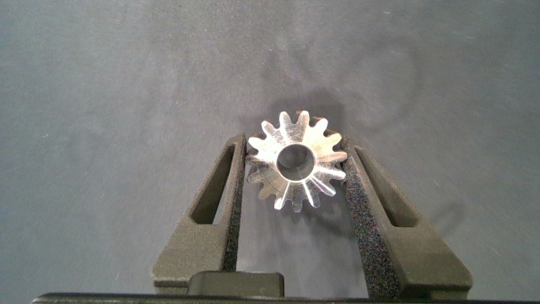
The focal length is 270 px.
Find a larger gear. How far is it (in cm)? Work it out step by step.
Pixel: (293, 180)
Opposite edges: (291, 204), (301, 111)
Size in pixels = √((301 − 291)² + (204 − 111)²) = 94 px
True size ≈ 4.2 cm
Depth = focal length × true size ÷ size in pixels = 270 × 4.2 ÷ 94 = 12.1 cm
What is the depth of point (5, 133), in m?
0.172
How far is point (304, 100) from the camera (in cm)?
15.8
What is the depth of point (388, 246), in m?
0.071
